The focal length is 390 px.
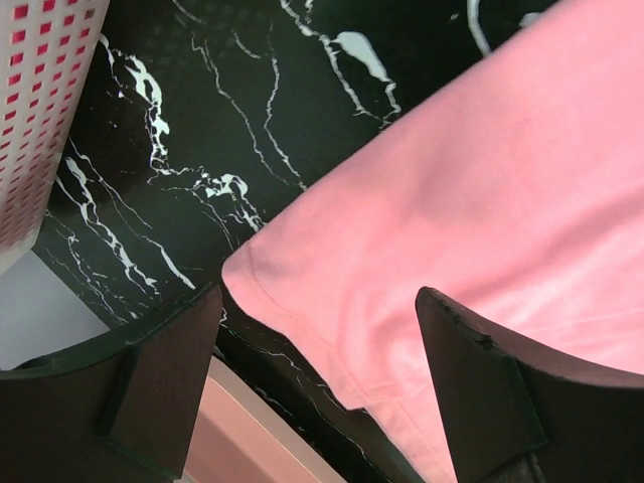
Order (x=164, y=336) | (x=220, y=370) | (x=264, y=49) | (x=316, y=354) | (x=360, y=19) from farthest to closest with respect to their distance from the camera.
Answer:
1. (x=220, y=370)
2. (x=316, y=354)
3. (x=264, y=49)
4. (x=360, y=19)
5. (x=164, y=336)

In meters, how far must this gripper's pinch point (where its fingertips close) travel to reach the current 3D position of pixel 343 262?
0.061

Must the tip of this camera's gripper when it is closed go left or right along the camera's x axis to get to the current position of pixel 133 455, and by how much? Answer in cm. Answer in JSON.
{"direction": "left", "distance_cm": 3.9}

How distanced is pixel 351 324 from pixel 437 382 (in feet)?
0.341

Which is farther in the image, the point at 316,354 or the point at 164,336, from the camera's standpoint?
the point at 316,354

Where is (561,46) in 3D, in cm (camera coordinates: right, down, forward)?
(7.9, -6.6, 12.9)

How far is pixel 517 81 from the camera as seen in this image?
5.41 inches

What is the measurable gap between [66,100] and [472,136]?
21.1 centimetres

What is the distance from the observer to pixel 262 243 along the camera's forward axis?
0.220m

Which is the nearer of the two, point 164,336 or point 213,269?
point 164,336

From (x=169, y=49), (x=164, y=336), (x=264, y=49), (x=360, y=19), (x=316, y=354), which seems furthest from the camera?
(x=316, y=354)

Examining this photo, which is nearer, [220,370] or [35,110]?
[35,110]

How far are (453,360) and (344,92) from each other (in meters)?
0.118

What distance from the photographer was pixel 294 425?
31.7 centimetres

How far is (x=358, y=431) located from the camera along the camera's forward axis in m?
0.285

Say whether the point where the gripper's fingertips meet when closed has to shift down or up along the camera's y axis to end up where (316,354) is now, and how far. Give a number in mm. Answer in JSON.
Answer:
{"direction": "down", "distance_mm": 51}

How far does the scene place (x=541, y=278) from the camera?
0.172 meters

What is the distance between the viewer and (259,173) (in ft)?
0.687

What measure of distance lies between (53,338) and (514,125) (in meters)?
0.413

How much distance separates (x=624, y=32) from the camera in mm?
122

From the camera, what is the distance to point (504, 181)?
0.516ft

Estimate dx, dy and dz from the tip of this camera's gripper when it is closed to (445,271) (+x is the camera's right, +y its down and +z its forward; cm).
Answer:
(6.0, -0.7, 3.9)

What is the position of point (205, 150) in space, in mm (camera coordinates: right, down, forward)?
(-65, -53, 217)

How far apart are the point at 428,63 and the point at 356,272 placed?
0.105 m

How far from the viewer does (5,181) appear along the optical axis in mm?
213

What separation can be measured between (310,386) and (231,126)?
7.34 inches

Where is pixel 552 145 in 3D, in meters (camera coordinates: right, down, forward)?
(0.085, -0.037, 0.145)
